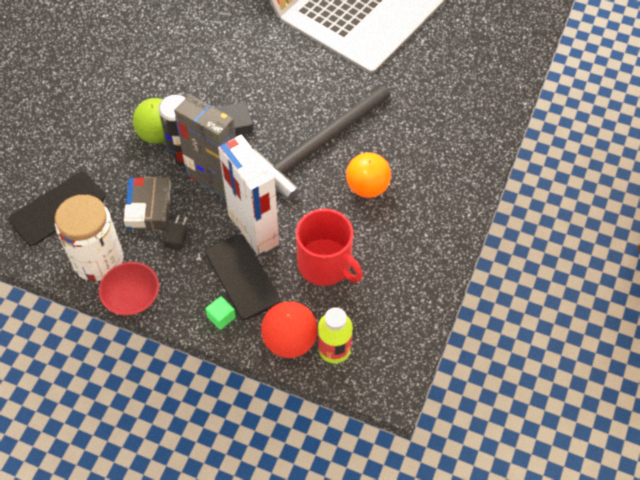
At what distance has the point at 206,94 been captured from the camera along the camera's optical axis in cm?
169.0

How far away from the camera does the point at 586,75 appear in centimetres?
265.3

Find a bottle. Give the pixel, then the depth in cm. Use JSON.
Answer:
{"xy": [334, 336], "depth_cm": 134.8}

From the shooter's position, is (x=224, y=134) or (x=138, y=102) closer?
(x=224, y=134)

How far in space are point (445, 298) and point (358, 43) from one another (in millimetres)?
544

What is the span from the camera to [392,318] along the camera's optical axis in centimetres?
145.6

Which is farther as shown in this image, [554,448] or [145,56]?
[554,448]

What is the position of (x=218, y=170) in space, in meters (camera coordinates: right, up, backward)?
(-0.164, 0.112, -1.508)

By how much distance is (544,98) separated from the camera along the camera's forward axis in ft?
8.558

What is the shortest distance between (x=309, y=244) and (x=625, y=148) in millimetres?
1330

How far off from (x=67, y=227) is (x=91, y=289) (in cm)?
14.1

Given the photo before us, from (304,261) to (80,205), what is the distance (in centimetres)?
34.9

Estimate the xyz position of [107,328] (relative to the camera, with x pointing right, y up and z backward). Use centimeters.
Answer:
(-51.0, -21.2, -223.8)

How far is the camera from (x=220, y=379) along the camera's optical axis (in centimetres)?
217.0

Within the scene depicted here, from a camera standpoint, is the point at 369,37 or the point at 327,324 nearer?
the point at 327,324

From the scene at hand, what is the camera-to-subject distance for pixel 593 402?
214.2cm

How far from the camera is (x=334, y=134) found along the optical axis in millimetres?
1621

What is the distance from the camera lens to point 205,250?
151.1 cm

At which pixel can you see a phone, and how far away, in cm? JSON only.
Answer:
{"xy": [44, 207], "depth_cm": 155.3}
